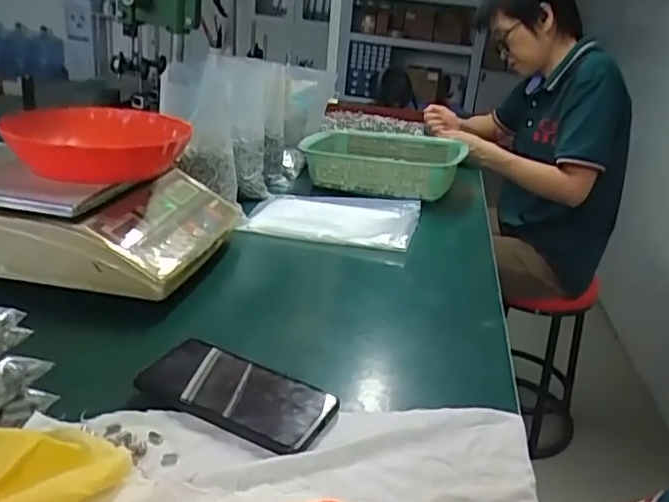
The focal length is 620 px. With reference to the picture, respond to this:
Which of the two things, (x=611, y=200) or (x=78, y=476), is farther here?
(x=611, y=200)

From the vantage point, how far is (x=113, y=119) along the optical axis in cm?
82.5

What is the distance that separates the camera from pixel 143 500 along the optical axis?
416 mm

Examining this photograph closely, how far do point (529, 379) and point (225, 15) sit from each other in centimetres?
136.3

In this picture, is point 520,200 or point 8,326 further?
point 520,200

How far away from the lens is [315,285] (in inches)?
31.24

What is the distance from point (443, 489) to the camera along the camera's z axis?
0.44 m

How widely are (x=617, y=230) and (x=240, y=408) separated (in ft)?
3.96

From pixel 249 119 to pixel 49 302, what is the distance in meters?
0.47

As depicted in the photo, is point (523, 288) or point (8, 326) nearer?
point (8, 326)

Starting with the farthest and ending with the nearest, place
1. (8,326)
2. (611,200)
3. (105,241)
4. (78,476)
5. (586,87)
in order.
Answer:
(611,200), (586,87), (105,241), (8,326), (78,476)

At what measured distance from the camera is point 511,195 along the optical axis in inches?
54.20

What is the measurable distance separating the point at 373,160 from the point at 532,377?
1.07 metres

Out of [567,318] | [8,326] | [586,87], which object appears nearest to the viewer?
[8,326]

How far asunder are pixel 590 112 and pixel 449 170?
1.244 feet

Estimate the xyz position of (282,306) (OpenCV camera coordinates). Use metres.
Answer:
(-0.060, 0.064, 0.720)

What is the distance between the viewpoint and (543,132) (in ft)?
4.50

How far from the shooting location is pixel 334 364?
23.35 inches

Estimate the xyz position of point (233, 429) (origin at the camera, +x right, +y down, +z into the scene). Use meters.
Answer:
(-0.079, 0.140, 0.491)

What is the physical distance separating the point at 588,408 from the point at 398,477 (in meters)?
1.43

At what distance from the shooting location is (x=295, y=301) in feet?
2.40

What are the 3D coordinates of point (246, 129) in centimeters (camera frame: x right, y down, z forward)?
(-14.5, -20.1, 103.2)

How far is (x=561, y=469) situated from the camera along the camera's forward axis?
1.63m
